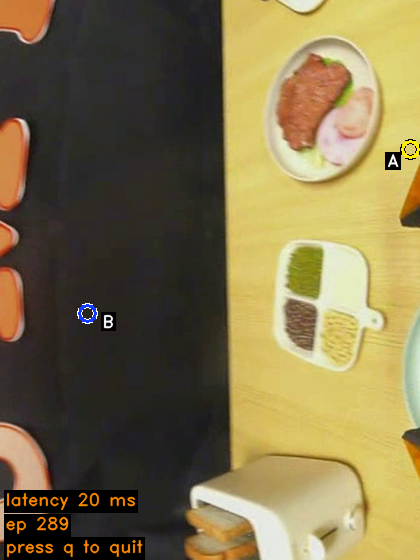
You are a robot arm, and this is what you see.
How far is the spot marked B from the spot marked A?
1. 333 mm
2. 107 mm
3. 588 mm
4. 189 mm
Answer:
3
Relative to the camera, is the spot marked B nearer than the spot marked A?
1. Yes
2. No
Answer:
2
